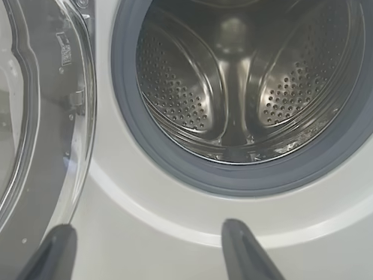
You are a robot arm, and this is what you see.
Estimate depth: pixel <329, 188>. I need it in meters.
0.496 m

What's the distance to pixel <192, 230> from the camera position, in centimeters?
52.5 cm

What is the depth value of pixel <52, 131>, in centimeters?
32.0 cm

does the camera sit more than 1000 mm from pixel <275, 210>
no

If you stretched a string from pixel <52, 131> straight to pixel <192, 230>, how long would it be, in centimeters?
27.8 cm

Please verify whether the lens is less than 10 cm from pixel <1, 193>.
no

